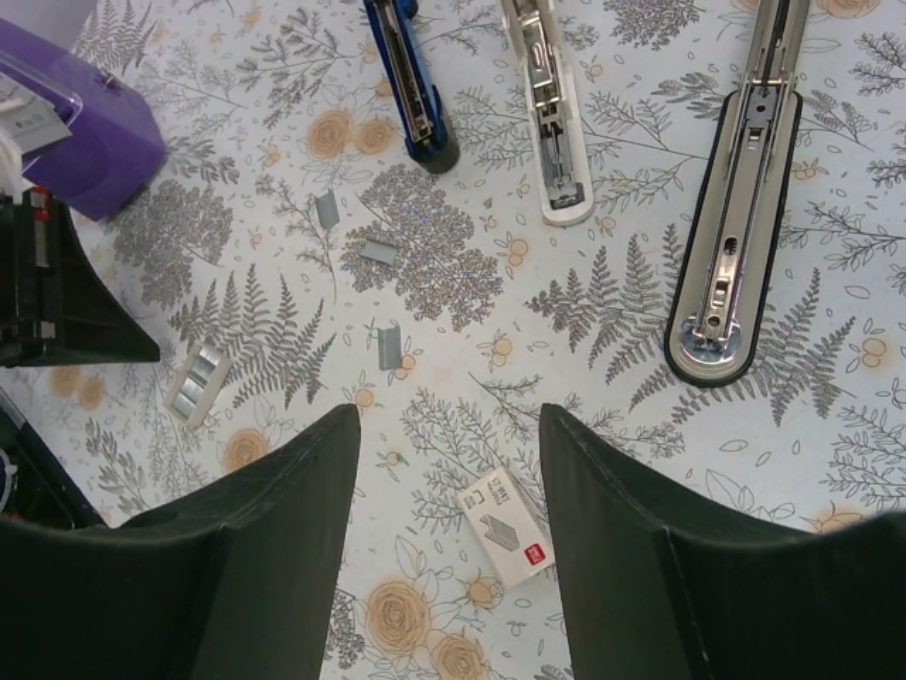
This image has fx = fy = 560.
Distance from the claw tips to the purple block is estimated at 43.4 centimeters.
